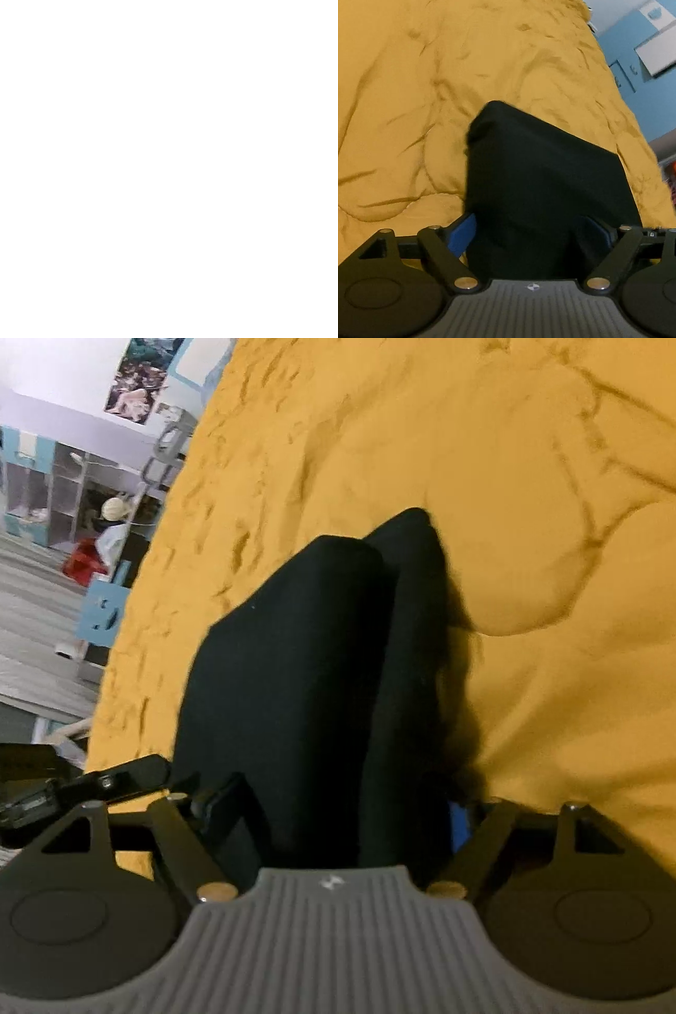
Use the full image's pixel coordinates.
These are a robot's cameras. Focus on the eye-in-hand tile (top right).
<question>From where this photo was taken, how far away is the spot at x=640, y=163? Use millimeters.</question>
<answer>Its depth is about 399 mm.</answer>
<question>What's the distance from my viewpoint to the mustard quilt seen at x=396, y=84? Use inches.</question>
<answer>Roughly 5.9 in.</answer>
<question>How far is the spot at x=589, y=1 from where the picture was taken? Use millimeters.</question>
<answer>That's 1335 mm.</answer>
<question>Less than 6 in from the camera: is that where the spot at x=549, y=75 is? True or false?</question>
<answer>false</answer>
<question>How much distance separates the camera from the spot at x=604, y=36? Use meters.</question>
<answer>About 1.606 m.</answer>
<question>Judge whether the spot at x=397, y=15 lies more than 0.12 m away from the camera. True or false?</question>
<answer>true</answer>
